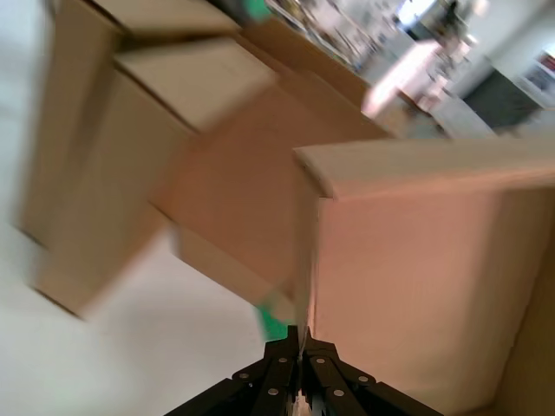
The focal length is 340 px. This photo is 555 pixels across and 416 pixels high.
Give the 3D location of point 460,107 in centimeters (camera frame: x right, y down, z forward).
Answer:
(340.2, -193.0, 634.5)

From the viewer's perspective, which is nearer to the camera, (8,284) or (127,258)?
(127,258)

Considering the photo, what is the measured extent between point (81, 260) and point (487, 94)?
288.85 inches

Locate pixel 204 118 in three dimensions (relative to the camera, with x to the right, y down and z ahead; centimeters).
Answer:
(-4.4, -5.3, 19.7)

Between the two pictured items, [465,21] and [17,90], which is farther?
[465,21]

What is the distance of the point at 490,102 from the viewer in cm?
603.5

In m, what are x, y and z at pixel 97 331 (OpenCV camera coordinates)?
(-0.172, 0.115, 0.318)

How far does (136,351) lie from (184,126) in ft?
0.81

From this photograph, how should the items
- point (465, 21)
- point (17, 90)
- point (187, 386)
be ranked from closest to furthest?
point (187, 386) → point (17, 90) → point (465, 21)

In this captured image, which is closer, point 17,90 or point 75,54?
point 75,54

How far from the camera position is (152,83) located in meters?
0.19

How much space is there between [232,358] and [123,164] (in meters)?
0.27

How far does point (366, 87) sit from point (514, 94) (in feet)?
23.06

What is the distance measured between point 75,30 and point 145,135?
0.09 m

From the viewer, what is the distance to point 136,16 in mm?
223

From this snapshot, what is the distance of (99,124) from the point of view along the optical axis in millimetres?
210

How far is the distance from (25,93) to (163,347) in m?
0.38

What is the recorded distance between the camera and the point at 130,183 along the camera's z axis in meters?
0.22

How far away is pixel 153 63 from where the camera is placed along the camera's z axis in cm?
20.2

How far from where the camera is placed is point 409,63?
2.85 meters

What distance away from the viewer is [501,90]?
5947 millimetres

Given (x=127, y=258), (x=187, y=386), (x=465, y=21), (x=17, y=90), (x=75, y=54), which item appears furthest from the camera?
(x=465, y=21)

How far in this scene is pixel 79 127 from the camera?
23.6 centimetres
